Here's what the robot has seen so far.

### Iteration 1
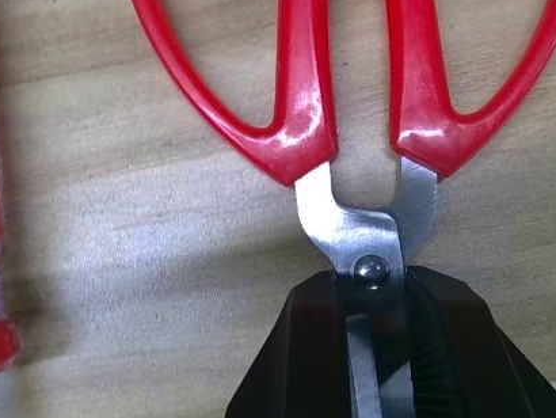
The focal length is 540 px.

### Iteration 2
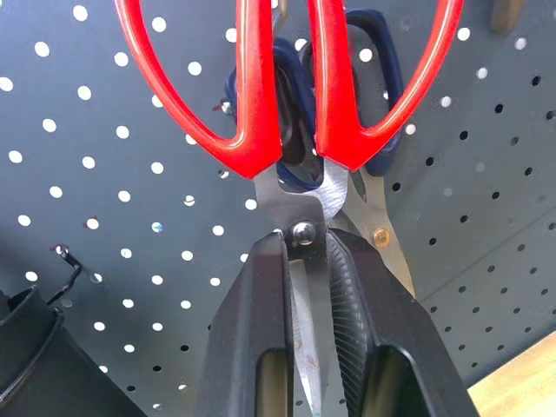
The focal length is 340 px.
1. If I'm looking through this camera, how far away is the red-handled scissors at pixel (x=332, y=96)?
around 3.2 inches
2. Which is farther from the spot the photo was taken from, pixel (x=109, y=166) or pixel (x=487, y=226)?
pixel (x=487, y=226)
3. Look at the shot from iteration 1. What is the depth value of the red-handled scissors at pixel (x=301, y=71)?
around 3.9 inches
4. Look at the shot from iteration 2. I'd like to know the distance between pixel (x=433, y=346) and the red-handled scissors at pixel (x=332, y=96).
around 2.3 inches
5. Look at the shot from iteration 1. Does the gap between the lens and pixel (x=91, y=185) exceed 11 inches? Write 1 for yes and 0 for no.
0
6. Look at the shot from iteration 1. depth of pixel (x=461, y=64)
around 4.2 inches
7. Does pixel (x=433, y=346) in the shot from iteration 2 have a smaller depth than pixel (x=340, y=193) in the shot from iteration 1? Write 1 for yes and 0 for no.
1
